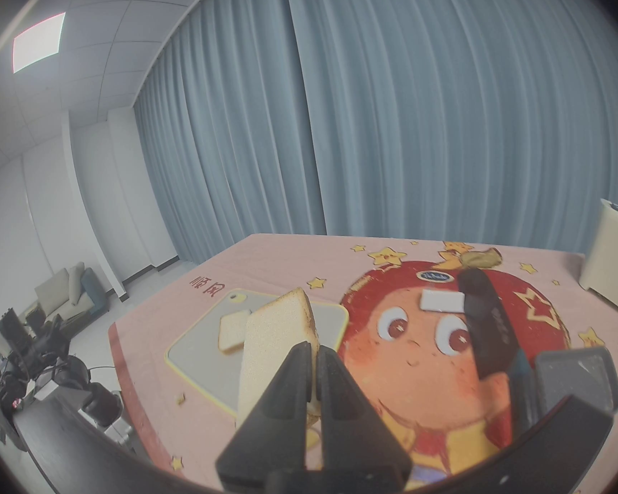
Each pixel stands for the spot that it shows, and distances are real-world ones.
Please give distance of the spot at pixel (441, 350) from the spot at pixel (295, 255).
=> 384 mm
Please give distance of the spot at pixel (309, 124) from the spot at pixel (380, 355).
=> 1085 mm
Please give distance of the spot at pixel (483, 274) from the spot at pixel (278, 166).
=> 1148 mm
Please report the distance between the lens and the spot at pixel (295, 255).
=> 489 mm
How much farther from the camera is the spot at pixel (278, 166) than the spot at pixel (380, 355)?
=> 912 mm
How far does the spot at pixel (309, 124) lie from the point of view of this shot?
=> 917 mm
